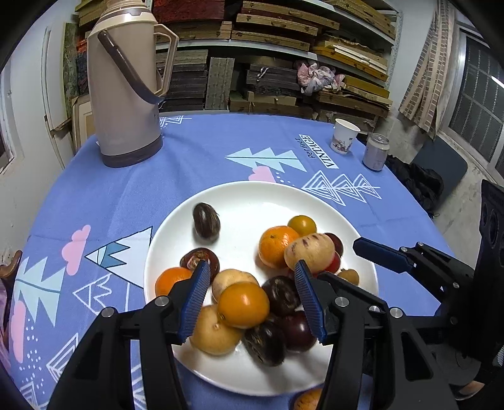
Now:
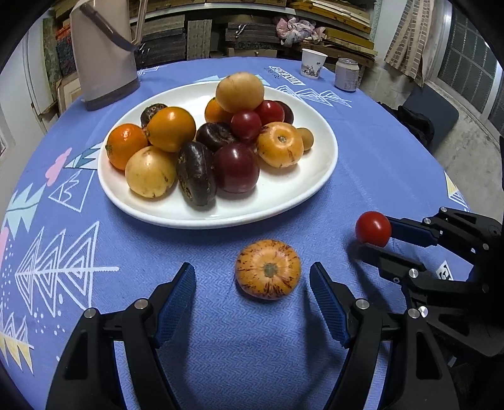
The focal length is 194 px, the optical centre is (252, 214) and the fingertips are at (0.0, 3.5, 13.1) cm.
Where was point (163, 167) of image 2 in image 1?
[232, 337]
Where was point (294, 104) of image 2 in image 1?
[339, 226]
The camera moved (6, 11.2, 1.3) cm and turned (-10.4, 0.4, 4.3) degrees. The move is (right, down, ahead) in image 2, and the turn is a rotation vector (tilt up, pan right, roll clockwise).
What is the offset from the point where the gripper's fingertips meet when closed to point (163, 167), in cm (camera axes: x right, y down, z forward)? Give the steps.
In image 1: (232, 337)
Lens distortion: too large to triangulate
Estimated depth ~ 13.7 cm
Right of the camera ~ -7.0 cm
Down from the camera ~ -3.7 cm
Offset = (right, down, depth) - fingertips = (-7.0, -3.7, 13.7) - (0.0, 3.5, 13.1) = (-7.0, -7.2, 0.6) cm
Would closing now pinch that exact spot? no
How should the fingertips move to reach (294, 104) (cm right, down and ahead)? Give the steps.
In image 1: (339, 226)
Lens distortion: too large to triangulate
Estimated depth ~ 23.2 cm
Right of the camera ~ 5.8 cm
Down from the camera ~ -15.1 cm
Offset = (right, down, depth) - fingertips = (5.8, -15.1, 23.2) - (0.0, 3.5, 13.1) = (5.8, -18.6, 10.1) cm
Would closing now pinch that exact spot? no
